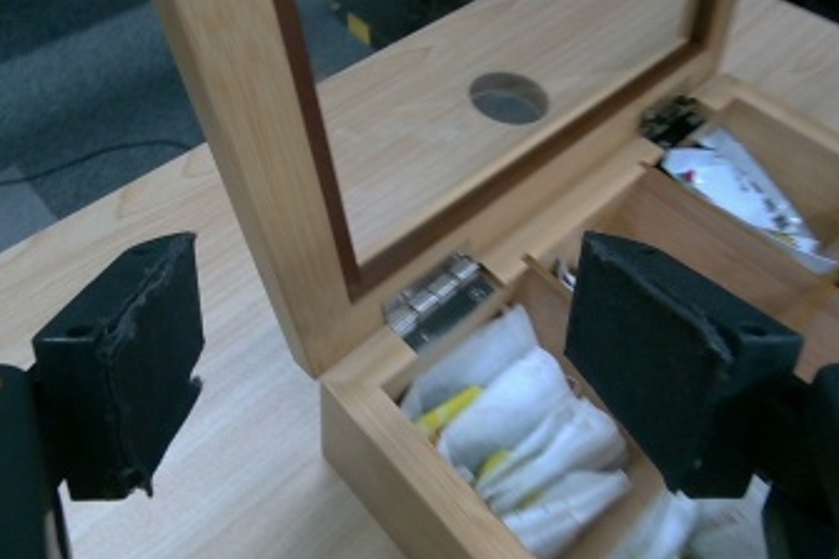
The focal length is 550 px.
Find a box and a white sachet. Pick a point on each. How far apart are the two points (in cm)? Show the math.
Box: pixel (396, 186), depth ≈ 29.4 cm
White sachet: pixel (502, 342), depth ≈ 18.6 cm
Gap in the image plane ≈ 7.6 cm
Depth gap = 29.4 - 18.6 = 10.8 cm
Straight-line distance = √(gap in the image plane² + depth gap²) = √(7.6² + 10.8²) = 13.2 cm
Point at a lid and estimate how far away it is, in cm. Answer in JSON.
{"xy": [361, 204], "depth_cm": 28.7}
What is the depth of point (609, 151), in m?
0.21
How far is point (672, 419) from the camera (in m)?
0.06
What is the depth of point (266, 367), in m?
0.23
